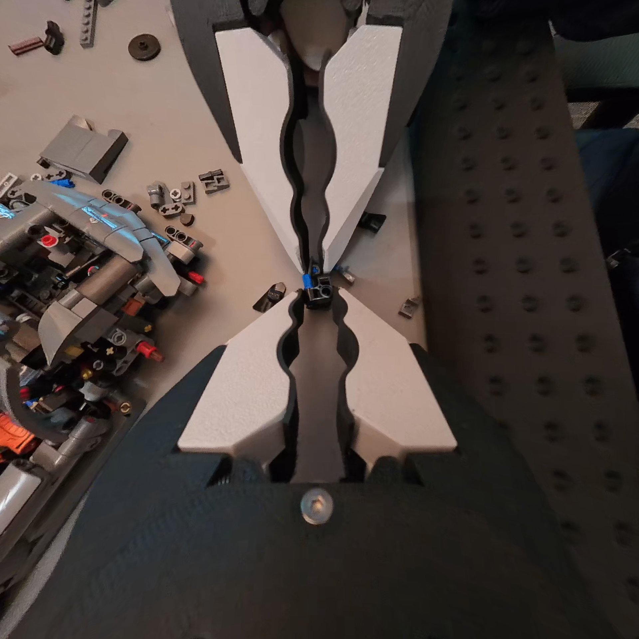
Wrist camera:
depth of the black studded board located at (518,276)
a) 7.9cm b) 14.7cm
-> b)
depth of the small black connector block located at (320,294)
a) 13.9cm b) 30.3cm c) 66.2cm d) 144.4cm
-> a)
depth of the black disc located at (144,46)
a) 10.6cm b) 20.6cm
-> b)
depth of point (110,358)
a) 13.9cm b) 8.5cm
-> a)
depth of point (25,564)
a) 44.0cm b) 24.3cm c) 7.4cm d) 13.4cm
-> d)
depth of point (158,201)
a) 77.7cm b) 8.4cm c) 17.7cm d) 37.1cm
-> c)
